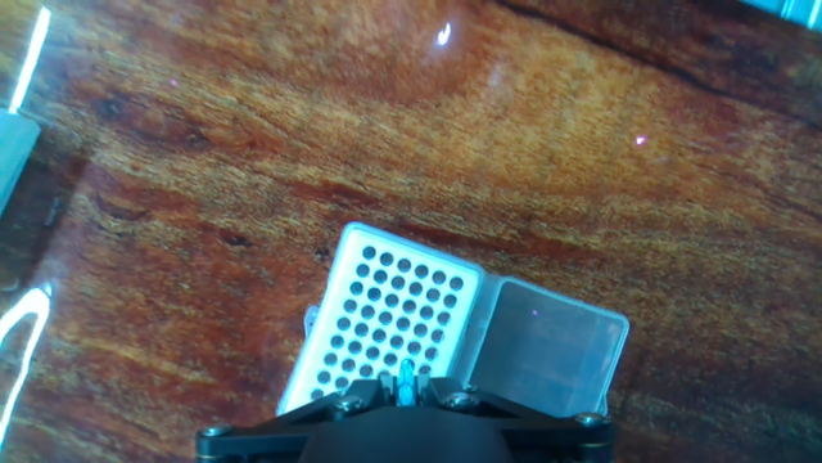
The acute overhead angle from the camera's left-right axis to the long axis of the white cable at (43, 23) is 74°.
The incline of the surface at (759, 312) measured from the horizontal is 0°.
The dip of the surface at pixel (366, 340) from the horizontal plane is 0°.
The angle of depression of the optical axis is 87°.
